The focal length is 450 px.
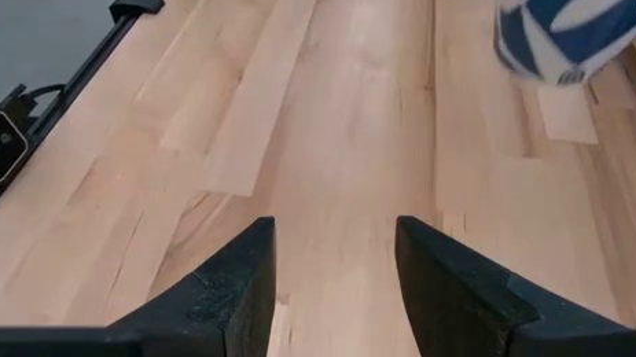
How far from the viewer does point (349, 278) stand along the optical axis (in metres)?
0.302

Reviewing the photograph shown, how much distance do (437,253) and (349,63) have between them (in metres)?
0.385

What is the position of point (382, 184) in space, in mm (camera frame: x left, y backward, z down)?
(-50, -351, 4)

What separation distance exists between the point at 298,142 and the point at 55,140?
211 millimetres

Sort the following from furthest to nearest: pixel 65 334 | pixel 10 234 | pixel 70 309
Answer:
pixel 10 234 → pixel 70 309 → pixel 65 334

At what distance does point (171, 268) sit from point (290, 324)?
9.1 cm

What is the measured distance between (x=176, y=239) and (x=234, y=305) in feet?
0.886

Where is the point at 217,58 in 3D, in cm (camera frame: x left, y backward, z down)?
(10.4, -45.0, -12.4)

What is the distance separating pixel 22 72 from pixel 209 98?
1.700 metres

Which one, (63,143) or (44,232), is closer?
(44,232)

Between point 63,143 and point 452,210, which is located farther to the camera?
point 63,143

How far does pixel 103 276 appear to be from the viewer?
298 mm

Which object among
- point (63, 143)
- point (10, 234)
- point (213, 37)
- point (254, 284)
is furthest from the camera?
point (213, 37)

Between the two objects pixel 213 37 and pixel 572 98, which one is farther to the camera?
pixel 213 37

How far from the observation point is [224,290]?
0.068 meters

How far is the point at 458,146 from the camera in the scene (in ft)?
1.242

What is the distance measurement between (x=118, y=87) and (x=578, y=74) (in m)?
0.381

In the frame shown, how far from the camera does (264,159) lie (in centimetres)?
36.5

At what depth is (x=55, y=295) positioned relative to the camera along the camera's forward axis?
28.8 centimetres

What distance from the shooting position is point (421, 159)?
368 millimetres

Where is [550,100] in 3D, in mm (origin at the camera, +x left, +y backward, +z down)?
(-214, -416, -72)

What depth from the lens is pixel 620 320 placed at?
0.943 ft

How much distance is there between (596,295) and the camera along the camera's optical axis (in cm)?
29.7
